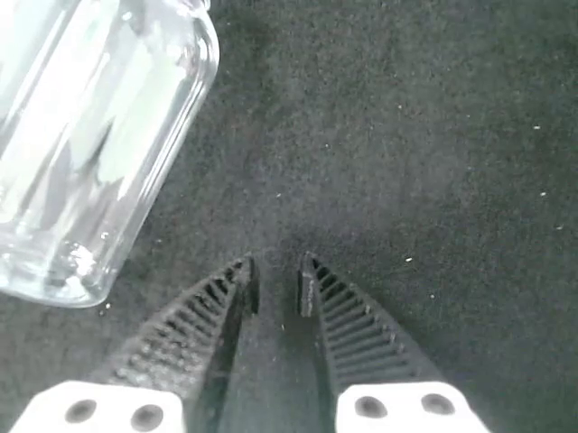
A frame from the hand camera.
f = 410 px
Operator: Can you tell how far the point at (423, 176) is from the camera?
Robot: Roughly 139 millimeters.
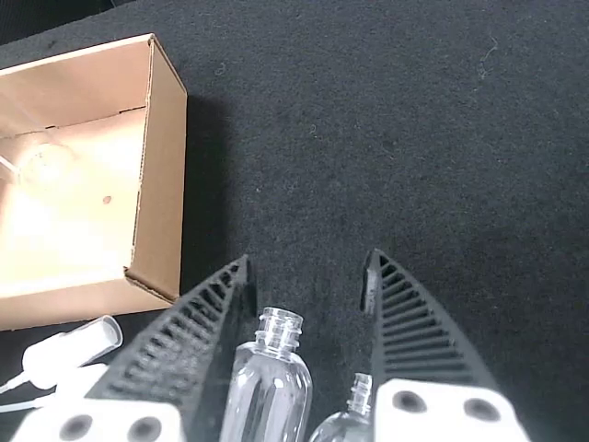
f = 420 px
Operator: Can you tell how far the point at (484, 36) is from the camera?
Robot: Roughly 264 millimeters.
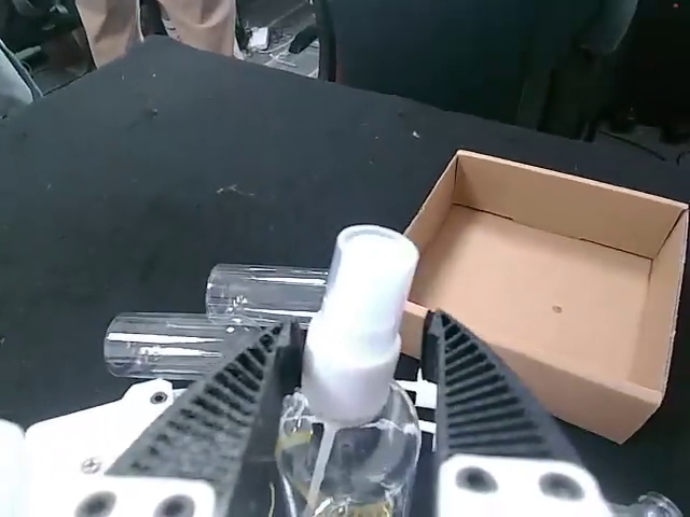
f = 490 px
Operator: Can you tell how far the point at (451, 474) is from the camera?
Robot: Roughly 78 millimeters.
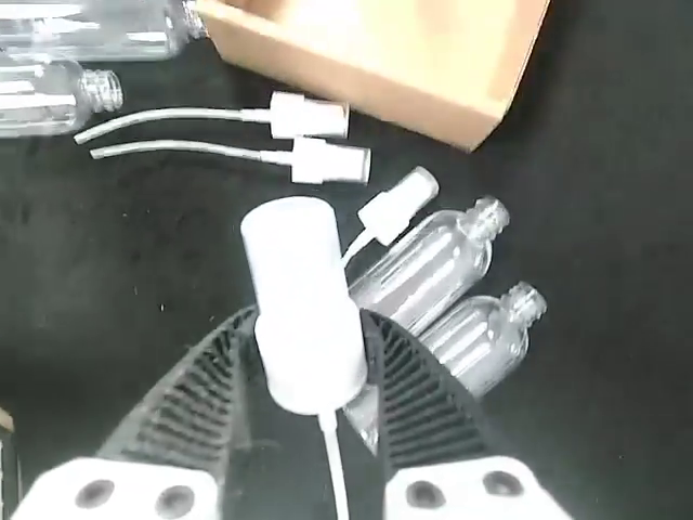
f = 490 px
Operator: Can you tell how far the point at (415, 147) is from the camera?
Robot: Roughly 277 millimeters.
